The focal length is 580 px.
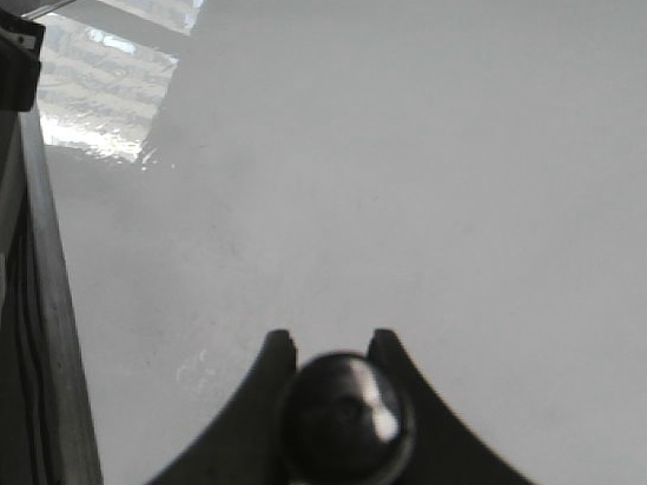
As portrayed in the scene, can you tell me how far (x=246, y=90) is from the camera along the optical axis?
522mm

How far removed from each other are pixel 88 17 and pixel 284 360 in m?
0.777

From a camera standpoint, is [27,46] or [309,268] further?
[309,268]

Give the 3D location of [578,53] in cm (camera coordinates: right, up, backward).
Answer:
(18.7, 13.9, -41.7)

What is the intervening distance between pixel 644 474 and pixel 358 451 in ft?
0.770

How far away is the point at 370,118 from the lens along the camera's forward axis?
0.442 meters

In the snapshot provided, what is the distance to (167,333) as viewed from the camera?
0.368 m

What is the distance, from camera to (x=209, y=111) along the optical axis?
1.708 feet

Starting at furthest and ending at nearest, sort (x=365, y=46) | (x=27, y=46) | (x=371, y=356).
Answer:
1. (x=365, y=46)
2. (x=27, y=46)
3. (x=371, y=356)

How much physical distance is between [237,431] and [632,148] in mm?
354

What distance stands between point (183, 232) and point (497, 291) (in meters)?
0.229

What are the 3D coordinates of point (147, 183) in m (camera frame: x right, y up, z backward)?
(-0.146, 0.050, -0.482)

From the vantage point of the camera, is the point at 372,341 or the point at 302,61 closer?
the point at 372,341

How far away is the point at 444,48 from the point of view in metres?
0.464

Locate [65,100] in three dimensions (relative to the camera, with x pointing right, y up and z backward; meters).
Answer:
(-0.276, 0.152, -0.622)

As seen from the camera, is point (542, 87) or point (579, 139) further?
point (542, 87)

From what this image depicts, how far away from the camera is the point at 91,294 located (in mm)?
410

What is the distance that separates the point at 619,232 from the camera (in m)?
0.326

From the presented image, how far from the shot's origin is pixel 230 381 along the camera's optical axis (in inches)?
13.06

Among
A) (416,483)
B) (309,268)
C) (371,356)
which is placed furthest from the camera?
(309,268)

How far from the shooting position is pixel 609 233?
0.326m

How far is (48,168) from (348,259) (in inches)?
12.88

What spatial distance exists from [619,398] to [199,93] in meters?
0.430
